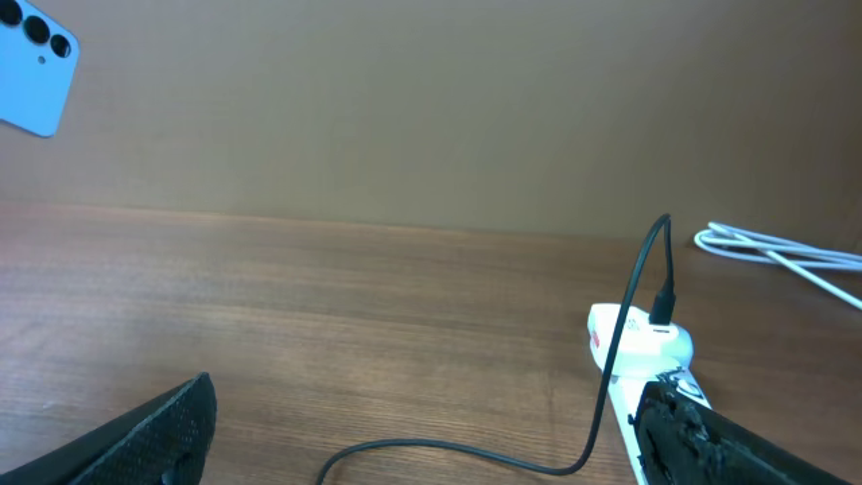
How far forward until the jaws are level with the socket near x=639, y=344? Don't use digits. One hundred ninety-four millimetres.
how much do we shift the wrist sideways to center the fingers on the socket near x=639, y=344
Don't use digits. Right one hundred fifty-eight millimetres.
